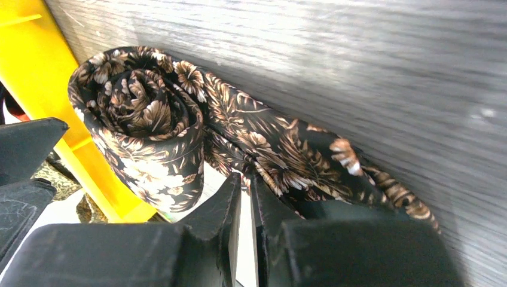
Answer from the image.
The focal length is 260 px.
Estimate the straight-line distance from the gripper tips to the yellow bin at <37, 61>.
A) 0.22 meters
B) 0.47 meters
C) 0.98 meters
D) 2.05 meters
A)
